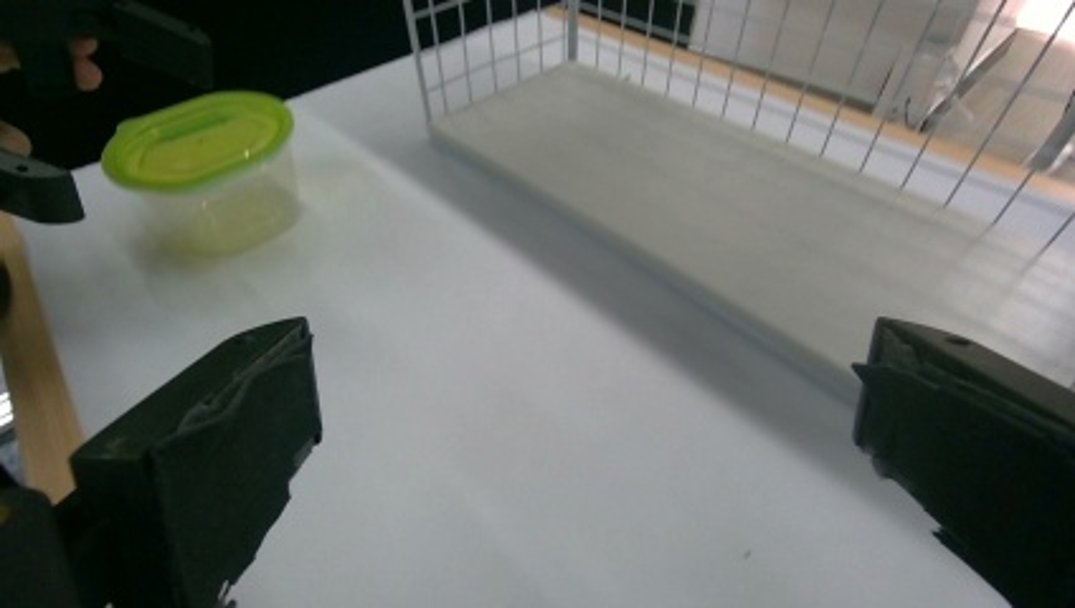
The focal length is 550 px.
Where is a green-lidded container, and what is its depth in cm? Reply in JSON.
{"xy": [199, 155], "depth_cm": 30.9}
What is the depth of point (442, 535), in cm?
21.6
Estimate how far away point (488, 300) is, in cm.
30.1
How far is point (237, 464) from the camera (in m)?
0.07
